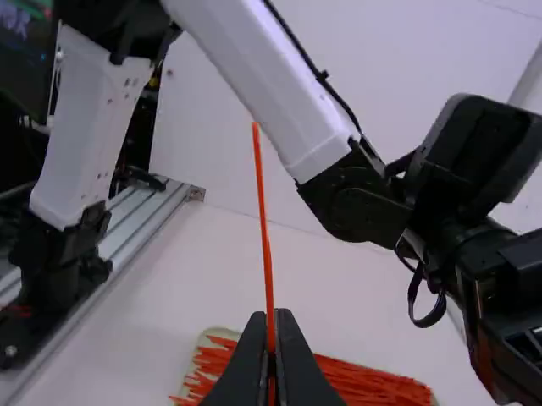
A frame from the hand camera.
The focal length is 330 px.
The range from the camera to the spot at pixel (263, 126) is 0.251m.
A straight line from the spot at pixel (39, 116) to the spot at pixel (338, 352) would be 0.780m long.
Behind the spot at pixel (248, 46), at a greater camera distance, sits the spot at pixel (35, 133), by 0.613m.
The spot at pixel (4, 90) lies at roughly 0.727m from the camera.
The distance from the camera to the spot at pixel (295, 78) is 0.234m.
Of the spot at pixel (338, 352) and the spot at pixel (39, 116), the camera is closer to the spot at pixel (338, 352).
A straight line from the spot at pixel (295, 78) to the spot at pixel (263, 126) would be 0.041m long.
